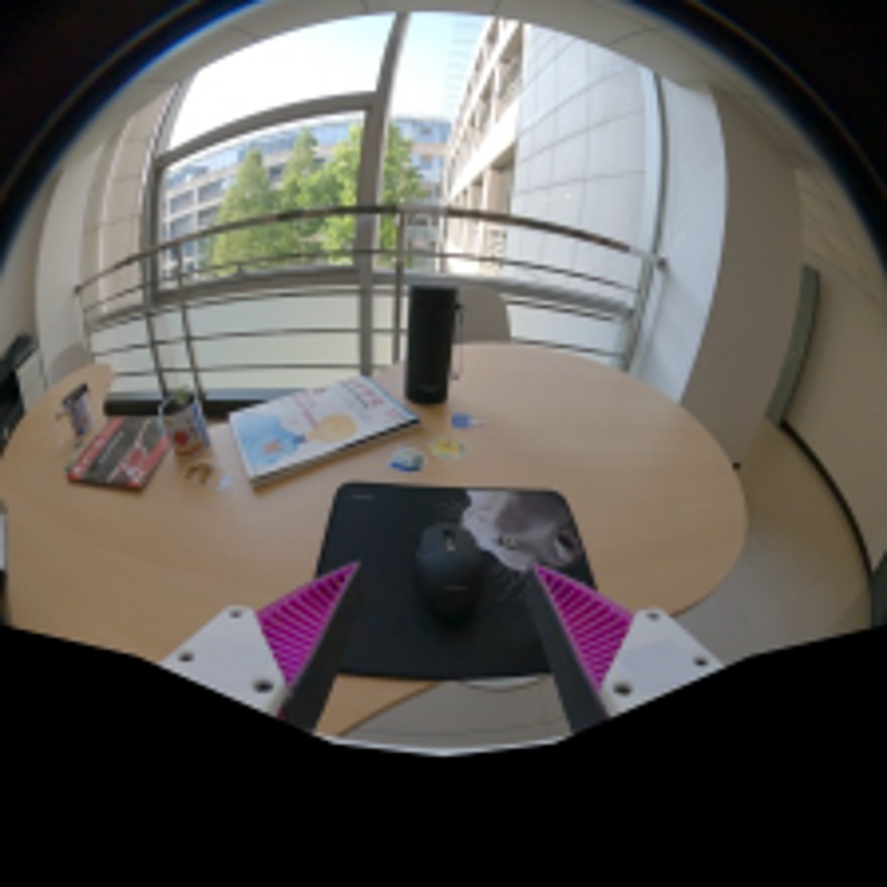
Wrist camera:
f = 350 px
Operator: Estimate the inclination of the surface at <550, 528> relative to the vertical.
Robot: about 89°
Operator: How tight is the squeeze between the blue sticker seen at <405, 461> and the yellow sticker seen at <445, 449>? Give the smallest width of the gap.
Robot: about 19mm
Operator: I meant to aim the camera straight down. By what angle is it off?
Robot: about 54°
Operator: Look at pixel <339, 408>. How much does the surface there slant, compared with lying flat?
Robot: about 1°
